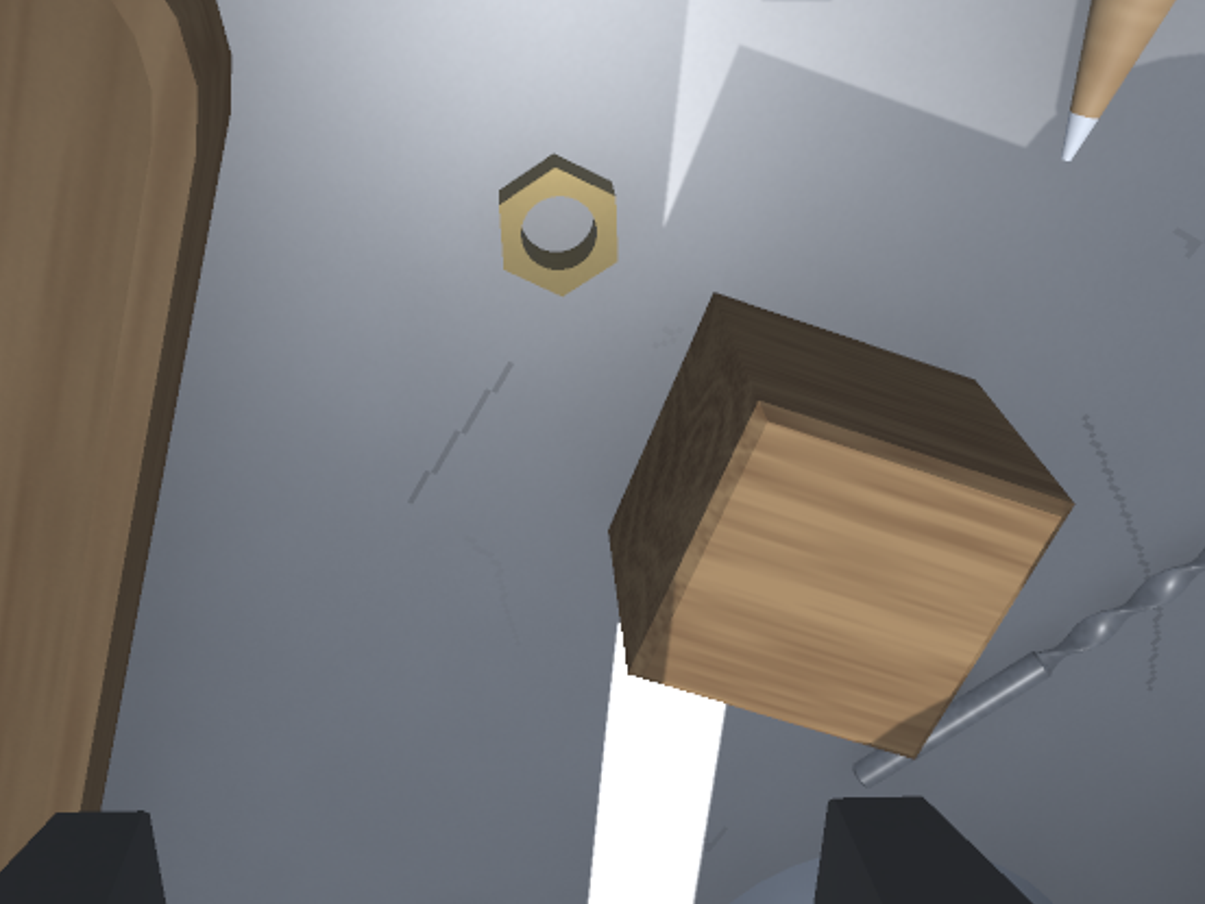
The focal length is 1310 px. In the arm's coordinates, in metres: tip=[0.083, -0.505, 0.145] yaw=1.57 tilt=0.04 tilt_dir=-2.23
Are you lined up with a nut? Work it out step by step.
Nut: at (574, 260)
Going straight down, the gripper lands at: (497, 456)
Error right in the picture ~ 0.010 m
Error up in the picture ~ 0.027 m
Picture right, in the arm's axes = (cos(yaw), sin(yaw)) = (cos(1.57), sin(1.57)) = (0.001, 1.000)
Picture up, in the arm's axes = (-sin(yaw), cos(yaw)) = (-1.000, 0.001)
Move = error right * picture right + error up * picture up = 0.010 * (0.001, 1.000) + 0.027 * (-1.000, 0.001) = (-0.027, 0.010) m
Target = tip + move = (0.083, -0.505) + (-0.027, 0.010) = (0.056, -0.495) m
Distance to move = sqrt((-0.027)**2 + 0.010**2) = 0.029 m
Lined up (within 0.02 m)? 0.029 >= 0.02, so no
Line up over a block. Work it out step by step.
Block: at (824, 530)
Going straight down, the gripper lands at: (497, 456)
Error right in the picture ~ 0.033 m
Error up in the picture ~ 0.008 m, after correcting for the viewing angle (in raw pixels, the point is below the landing spot)
Picture right, in the arm's axes = (cos(yaw), sin(yaw)) = (cos(1.57), sin(1.57)) = (0.001, 1.000)
Picture up, in the arm's axes = (-sin(yaw), cos(yaw)) = (-1.000, 0.001)
Move = error right * picture right + error up * picture up = 0.033 * (0.001, 1.000) + 0.008 * (-1.000, 0.001) = (-0.008, 0.033) m
Target = tip + move = (0.083, -0.505) + (-0.008, 0.033) = (0.075, -0.472) m
Distance to move = sqrt((-0.008)**2 + 0.033**2) = 0.034 m
Lined up before moving (within 0.02 m)? 0.034 >= 0.02, so no
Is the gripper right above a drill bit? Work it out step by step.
Drill bit: at (1081, 639)
Going straight down, the gripper lands at: (497, 456)
Error right in the picture ~ 0.077 m
Error up in the picture ~ -0.026 m
Picture right, in the arm's axes = (cos(yaw), sin(yaw)) = (cos(1.57), sin(1.57)) = (0.001, 1.000)
Picture up, in the arm's axes = (-sin(yaw), cos(yaw)) = (-1.000, 0.001)
Move = error right * picture right + error up * picture up = 0.077 * (0.001, 1.000) + (-0.026) * (-1.000, 0.001) = (0.026, 0.077) m
Target = tip + move = (0.083, -0.505) + (0.026, 0.077) = (0.109, -0.428) m
Distance to move = sqrt(0.026**2 + 0.077**2) = 0.081 m
Lined up (within 0.02 m)? 0.081 >= 0.02, so no
